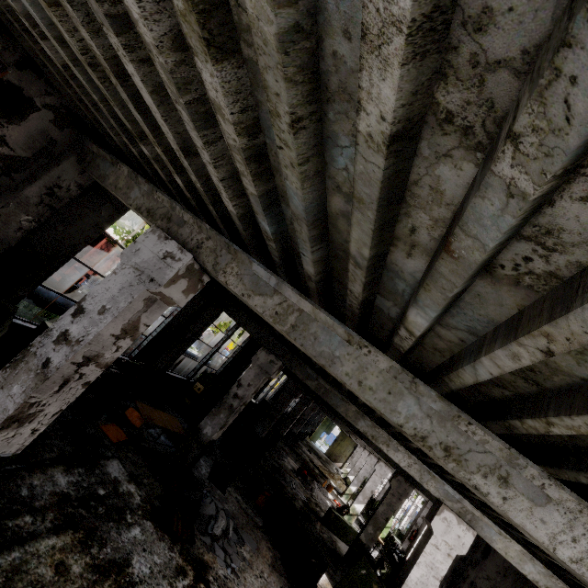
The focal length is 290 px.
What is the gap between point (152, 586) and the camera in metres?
4.49

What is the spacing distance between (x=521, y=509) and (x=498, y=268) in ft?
6.53

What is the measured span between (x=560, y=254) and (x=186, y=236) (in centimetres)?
356

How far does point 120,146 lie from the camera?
4.36 m

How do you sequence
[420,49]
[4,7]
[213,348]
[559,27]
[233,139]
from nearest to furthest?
[559,27]
[420,49]
[233,139]
[4,7]
[213,348]

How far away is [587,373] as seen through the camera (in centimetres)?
158

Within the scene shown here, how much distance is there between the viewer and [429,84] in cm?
102

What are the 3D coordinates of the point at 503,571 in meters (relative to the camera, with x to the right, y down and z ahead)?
(6.48, 8.58, 9.11)

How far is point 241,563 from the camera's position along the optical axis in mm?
6582

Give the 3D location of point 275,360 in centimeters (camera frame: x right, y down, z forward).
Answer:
(-57, 202, 891)

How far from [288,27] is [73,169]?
5243mm

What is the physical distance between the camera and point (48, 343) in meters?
3.24

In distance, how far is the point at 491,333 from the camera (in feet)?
6.03

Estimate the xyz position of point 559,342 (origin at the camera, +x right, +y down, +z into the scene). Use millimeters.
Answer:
(1188, 215, 1313)

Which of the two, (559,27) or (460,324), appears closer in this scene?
(559,27)

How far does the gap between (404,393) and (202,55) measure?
2.75m

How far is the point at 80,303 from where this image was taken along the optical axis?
3408 mm

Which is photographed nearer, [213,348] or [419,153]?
[419,153]

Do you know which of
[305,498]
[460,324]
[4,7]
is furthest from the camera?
[305,498]

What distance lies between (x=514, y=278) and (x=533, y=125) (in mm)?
870

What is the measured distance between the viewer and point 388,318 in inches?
112

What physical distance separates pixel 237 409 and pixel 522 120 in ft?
29.3

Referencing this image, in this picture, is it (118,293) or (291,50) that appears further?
(118,293)
